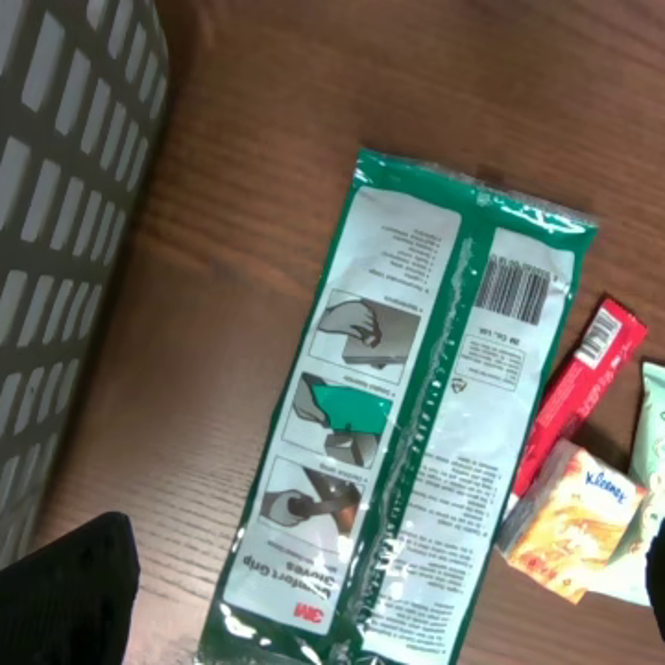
Which side of the green packet at column 351, row 579 is the midpoint between the barcode at column 516, row 287 and the green packet at column 351, row 579, right or left?
[1] left
[2] right
Answer:
2
Treating the picture as a map oriented with south at the top, which is further south: the barcode at column 516, row 287 or the green packet at column 351, row 579?
[1] the green packet
[2] the barcode
Answer:
2
On a slide of this picture viewed from its printed side, which way from the barcode at column 516, row 287 is the green packet at column 351, row 579, right or left?
[1] left
[2] right
Answer:
1
Sliding a ruler held flat across the picture from its top edge downward, which of the barcode at column 516, row 287 or the green packet at column 351, row 579 does the ruler reach first?
[1] the barcode
[2] the green packet
Answer:
1
